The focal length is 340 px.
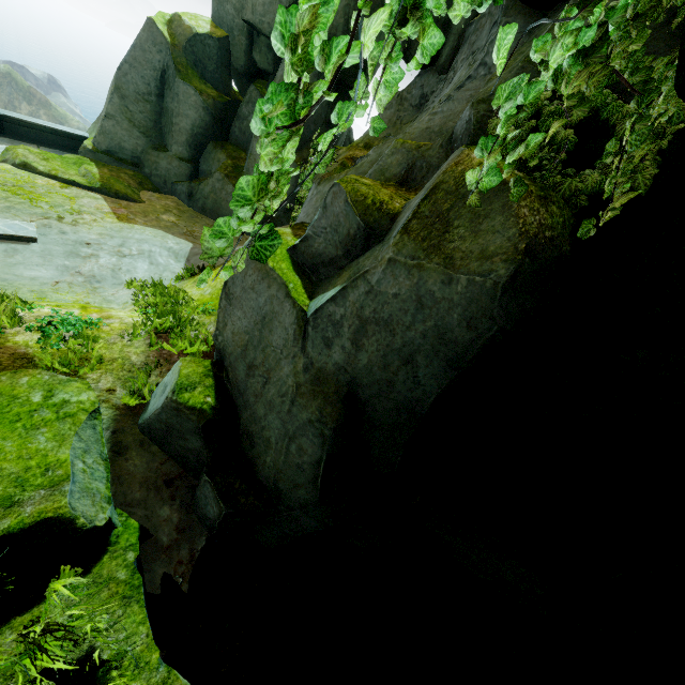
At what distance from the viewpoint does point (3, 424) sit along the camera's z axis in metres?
3.54

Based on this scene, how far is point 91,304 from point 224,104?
1142cm

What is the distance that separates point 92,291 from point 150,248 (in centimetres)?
284

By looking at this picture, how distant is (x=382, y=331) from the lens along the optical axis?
10.7ft

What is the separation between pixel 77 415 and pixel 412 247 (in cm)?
406

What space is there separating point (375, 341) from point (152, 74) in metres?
16.1

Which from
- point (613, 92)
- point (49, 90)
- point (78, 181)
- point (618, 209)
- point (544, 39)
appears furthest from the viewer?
point (49, 90)

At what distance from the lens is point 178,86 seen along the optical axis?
13070 mm

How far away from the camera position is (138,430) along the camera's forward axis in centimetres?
450

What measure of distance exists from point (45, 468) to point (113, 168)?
13.7m

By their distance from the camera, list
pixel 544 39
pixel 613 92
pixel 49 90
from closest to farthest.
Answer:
pixel 544 39
pixel 613 92
pixel 49 90

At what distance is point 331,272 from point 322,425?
182 cm

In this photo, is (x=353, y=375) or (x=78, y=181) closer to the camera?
(x=353, y=375)

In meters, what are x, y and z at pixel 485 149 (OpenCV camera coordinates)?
(1.01, -1.37, 2.43)

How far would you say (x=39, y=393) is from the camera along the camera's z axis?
389 cm

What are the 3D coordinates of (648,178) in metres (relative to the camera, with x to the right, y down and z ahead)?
(2.72, -1.46, 3.05)

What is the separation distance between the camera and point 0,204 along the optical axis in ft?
28.8

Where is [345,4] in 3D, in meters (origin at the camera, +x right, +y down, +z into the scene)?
(0.08, -10.53, 10.68)

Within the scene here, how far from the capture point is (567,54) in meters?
2.15

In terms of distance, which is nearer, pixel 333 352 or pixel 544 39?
pixel 544 39

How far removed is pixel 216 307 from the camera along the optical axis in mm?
6797

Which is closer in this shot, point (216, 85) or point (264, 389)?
point (264, 389)

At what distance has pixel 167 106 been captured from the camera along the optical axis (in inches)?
538
